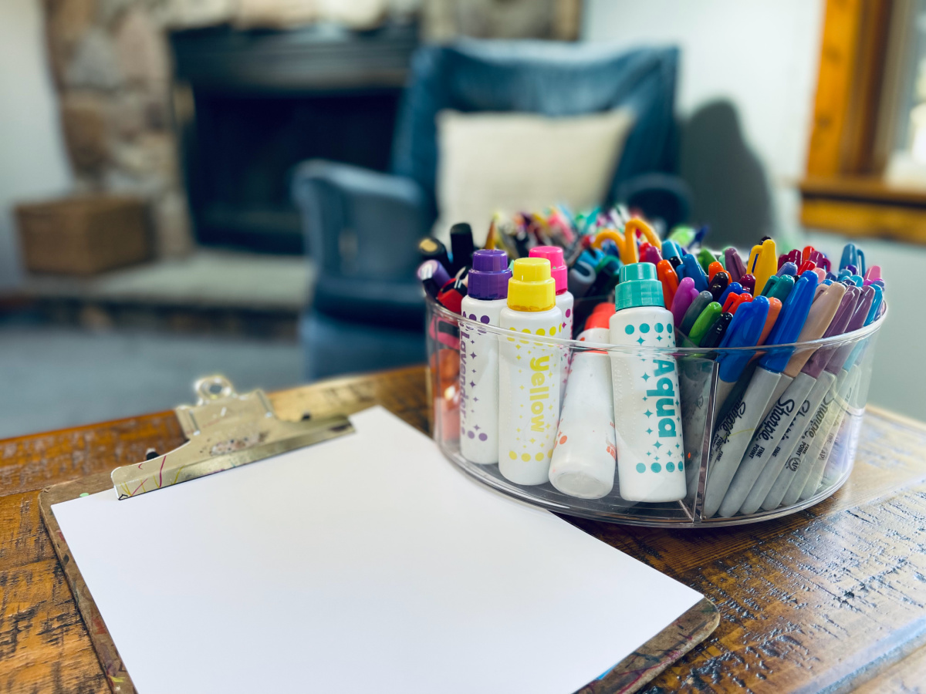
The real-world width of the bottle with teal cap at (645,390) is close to 3.3 cm.
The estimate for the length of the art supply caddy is 23.6 cm.
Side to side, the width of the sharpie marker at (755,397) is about 1.4 cm.
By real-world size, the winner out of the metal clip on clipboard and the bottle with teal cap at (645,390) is the metal clip on clipboard.
